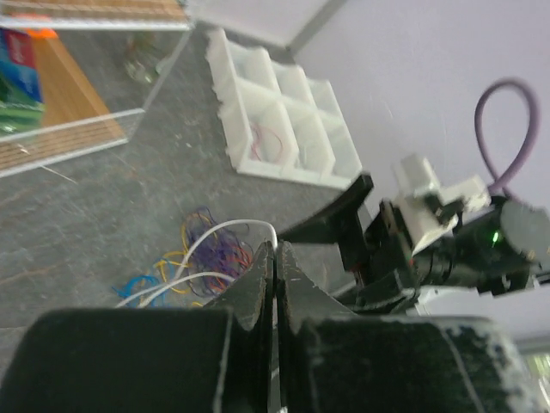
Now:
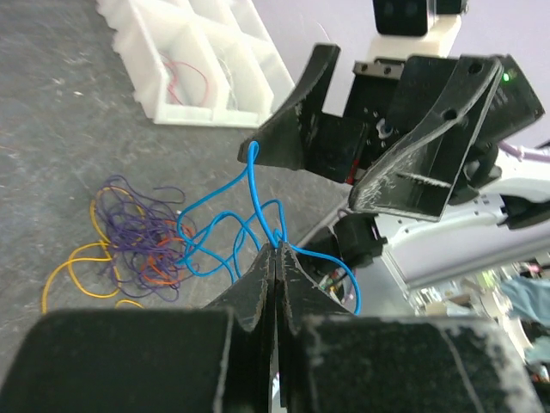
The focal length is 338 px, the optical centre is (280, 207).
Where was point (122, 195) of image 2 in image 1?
[204, 221]
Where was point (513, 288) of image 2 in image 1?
out of view
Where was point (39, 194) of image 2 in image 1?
[152, 211]
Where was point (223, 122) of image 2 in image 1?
[289, 177]
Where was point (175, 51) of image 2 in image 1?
[263, 120]
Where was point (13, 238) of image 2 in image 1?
[131, 237]
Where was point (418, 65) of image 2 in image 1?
moved
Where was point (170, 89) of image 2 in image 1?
[253, 148]
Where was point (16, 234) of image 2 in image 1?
[134, 235]
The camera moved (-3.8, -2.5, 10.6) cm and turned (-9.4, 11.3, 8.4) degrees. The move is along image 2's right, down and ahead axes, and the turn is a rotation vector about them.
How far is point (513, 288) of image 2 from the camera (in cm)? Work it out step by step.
In image 1: out of view, so can't triangulate
Estimated depth ≈ 135.4 cm
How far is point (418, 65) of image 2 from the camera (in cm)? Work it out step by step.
In image 1: it moved, so can't triangulate
Estimated depth ≈ 22.5 cm
